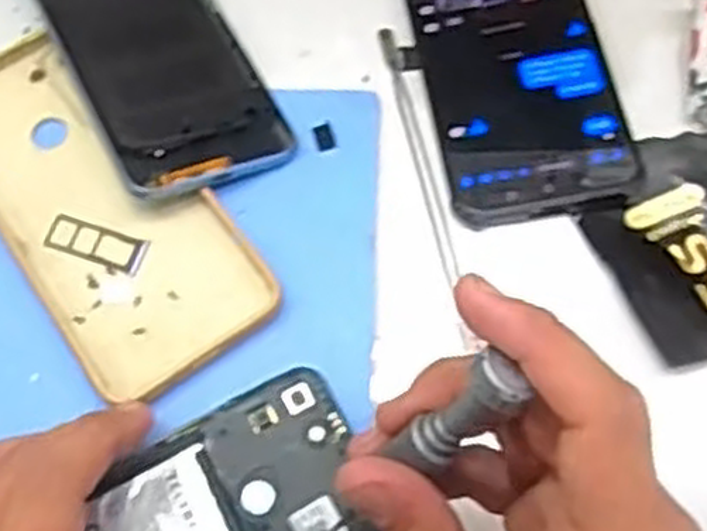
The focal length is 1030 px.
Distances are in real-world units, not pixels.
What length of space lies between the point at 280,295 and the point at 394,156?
0.08 meters

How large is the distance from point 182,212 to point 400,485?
169 mm

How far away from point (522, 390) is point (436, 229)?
0.529 feet

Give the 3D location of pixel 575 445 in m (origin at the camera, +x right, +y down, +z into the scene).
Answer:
(0.054, 0.044, 0.258)

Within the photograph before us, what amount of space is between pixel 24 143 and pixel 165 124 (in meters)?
0.06

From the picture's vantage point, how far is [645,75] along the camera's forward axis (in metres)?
0.45

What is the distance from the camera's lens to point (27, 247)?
0.41 meters

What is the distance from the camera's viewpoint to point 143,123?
1.351 feet

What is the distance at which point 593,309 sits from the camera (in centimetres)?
40.6

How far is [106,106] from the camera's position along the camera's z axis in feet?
1.35

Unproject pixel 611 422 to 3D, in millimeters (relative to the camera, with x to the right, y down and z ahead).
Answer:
(61, 37, 254)

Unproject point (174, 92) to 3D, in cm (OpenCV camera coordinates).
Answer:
(-7.6, -7.3, 42.7)

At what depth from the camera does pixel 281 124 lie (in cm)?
43.0

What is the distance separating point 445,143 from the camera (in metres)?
0.43

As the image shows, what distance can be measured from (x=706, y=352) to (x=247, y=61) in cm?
22.2

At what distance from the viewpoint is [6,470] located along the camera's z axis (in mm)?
314

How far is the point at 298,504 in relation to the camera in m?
0.36

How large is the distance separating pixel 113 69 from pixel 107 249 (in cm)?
7.7
